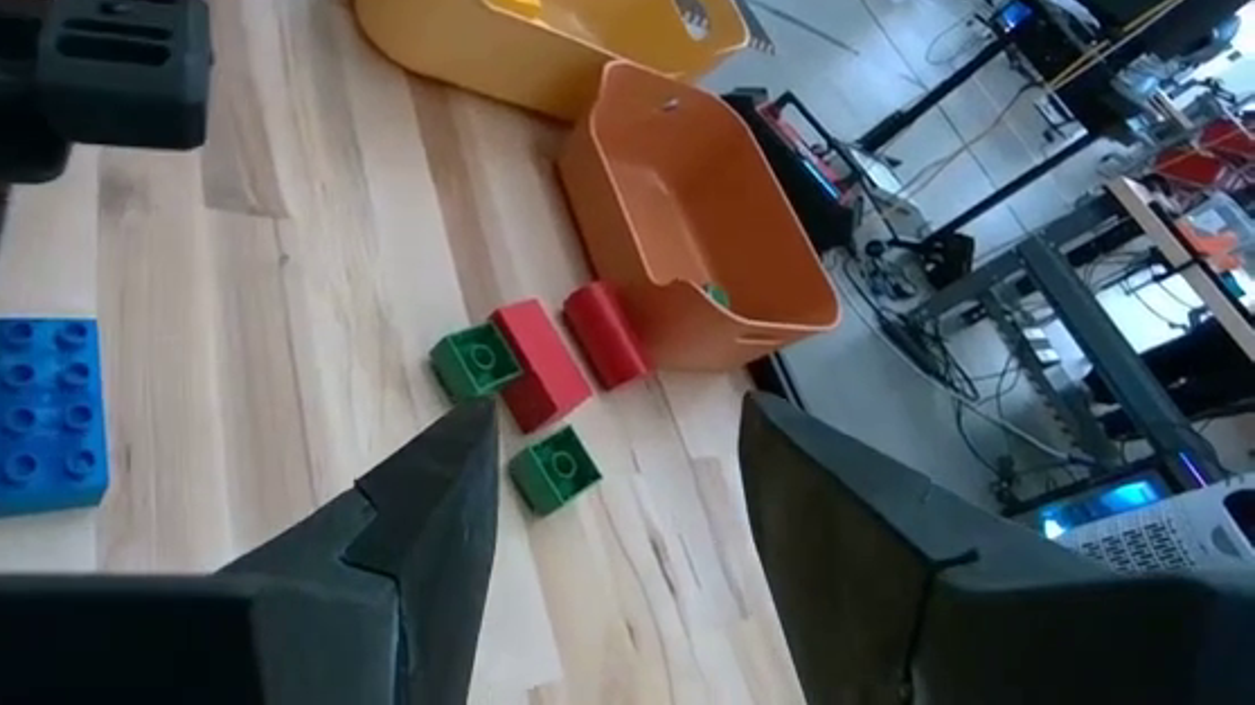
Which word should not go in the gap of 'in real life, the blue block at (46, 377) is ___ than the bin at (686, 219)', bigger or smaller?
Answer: Bigger.
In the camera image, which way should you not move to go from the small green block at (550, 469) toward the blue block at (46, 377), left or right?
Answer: Right.
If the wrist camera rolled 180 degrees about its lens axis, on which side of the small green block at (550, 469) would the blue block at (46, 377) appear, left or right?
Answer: Right.
